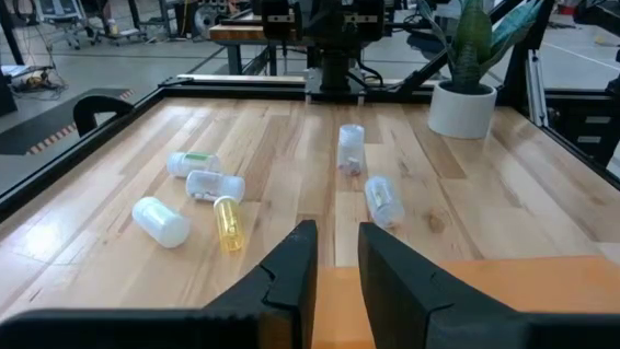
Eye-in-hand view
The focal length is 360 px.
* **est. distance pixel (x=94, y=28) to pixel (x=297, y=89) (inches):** 237.2
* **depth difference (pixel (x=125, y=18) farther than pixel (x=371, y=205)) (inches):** 202.9
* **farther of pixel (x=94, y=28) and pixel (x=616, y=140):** pixel (x=94, y=28)
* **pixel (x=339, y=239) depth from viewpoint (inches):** 14.8
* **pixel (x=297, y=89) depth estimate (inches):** 31.6
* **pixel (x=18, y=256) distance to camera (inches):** 13.7
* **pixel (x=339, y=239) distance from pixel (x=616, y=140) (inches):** 30.1
